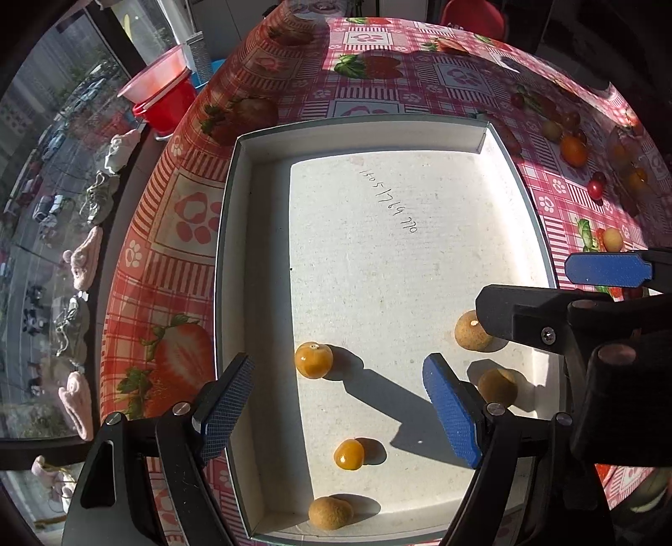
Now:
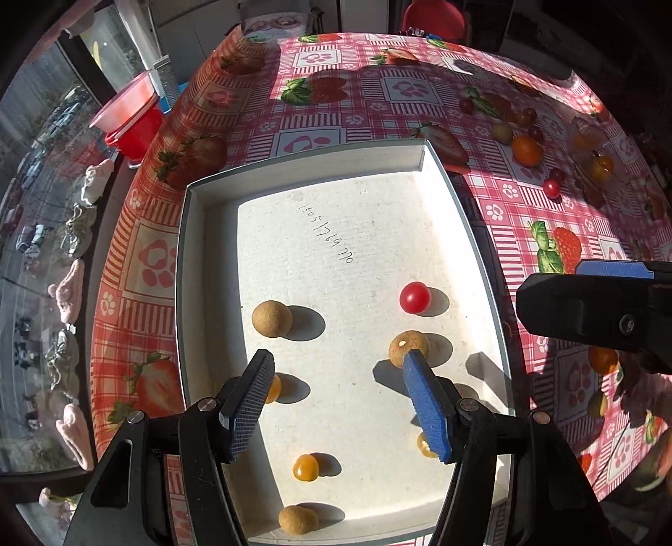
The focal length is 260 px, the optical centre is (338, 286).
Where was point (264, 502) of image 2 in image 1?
[292, 493]
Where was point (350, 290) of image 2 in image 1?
[414, 260]
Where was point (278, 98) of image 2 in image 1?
[331, 69]
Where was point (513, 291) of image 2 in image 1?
[562, 282]
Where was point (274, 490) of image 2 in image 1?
[305, 479]
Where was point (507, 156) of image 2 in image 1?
[555, 153]
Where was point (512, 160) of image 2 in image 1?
[559, 157]
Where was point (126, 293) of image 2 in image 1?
[155, 245]
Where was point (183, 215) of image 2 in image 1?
[232, 166]
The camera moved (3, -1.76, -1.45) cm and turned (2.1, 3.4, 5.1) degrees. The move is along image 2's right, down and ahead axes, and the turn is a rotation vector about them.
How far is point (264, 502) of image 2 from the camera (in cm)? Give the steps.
Match in image 1: (292, 493)
Lens distortion: too large to triangulate
Depth ≈ 14.2 cm
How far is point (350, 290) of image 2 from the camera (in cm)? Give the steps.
Match in image 1: (414, 260)
Lens distortion: small
With the camera's turn undone = (414, 260) rotated by (-2.1, -3.4, -5.1) degrees = (395, 264)
Disparity in x = 395 − 350 = 45 px
Pixels from centre = 395 − 338 = 57 px
Depth = (focal length × move right − pixels from centre × move ahead) / disparity = (260 × 3 − 57 × (-1.45)) / 45 = (780 − (-82.65)) / 45 = 862.65 / 45 = 19.2 cm
